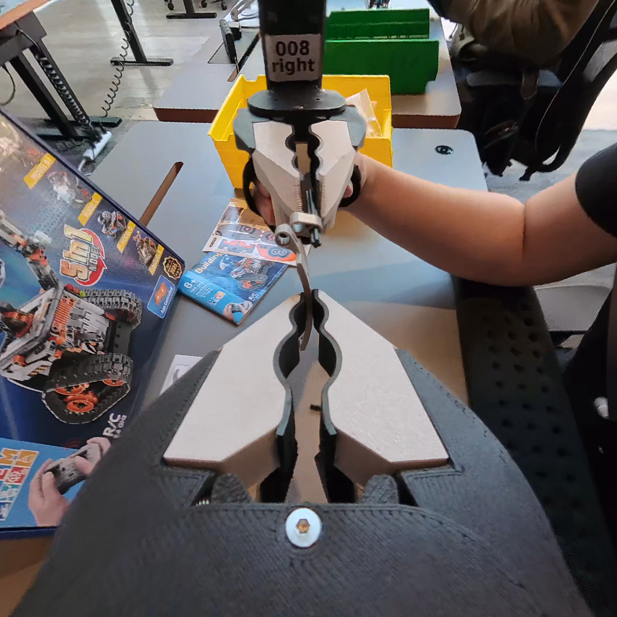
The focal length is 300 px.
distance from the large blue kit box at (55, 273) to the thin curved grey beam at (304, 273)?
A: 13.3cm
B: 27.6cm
B
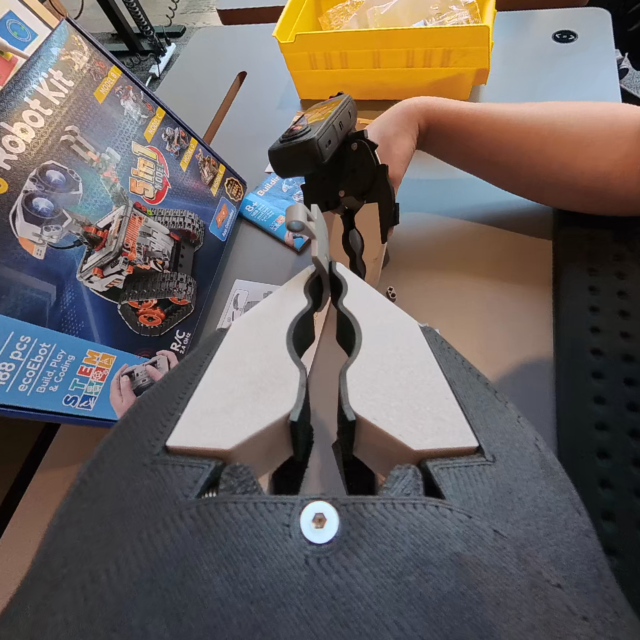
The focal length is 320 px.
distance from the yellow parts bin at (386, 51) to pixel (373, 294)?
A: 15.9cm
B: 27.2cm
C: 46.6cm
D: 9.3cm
C
